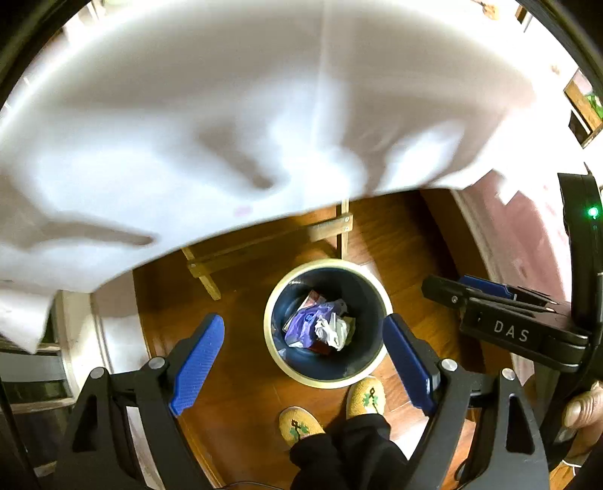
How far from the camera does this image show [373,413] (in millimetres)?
489

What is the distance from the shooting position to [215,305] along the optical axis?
0.628 metres

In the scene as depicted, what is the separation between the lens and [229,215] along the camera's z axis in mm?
131

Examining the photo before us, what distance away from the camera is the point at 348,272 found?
0.451 m

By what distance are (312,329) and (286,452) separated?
1.386 feet

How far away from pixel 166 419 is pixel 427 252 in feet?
2.747

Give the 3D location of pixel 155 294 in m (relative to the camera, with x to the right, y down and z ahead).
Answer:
(-0.450, 0.123, 0.617)

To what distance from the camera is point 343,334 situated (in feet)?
1.722

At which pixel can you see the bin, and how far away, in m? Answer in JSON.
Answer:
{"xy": [377, 298], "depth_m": 0.433}

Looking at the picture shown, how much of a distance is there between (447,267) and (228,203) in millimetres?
822

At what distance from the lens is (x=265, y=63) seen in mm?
48

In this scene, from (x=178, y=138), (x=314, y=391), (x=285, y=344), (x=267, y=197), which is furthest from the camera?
(x=314, y=391)

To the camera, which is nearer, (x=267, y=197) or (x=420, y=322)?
(x=267, y=197)

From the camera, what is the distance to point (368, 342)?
456 mm

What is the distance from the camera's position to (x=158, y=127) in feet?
0.184

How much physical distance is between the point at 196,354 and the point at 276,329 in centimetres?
39.3

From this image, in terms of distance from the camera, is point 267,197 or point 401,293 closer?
point 267,197

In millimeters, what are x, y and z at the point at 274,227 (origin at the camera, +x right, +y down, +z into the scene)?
(-79, -84, 719)
